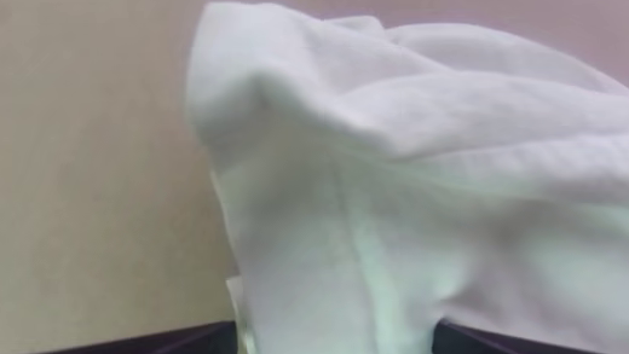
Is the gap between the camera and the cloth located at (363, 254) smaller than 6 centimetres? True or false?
False.

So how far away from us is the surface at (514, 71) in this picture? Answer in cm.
12.2 centimetres from the camera.

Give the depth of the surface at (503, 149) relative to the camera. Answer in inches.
Maybe 4.4 inches.

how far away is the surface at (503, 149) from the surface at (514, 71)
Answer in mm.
I'd say 31 millimetres.

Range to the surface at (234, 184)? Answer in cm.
11.5 centimetres, roughly.

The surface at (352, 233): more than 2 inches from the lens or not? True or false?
True.

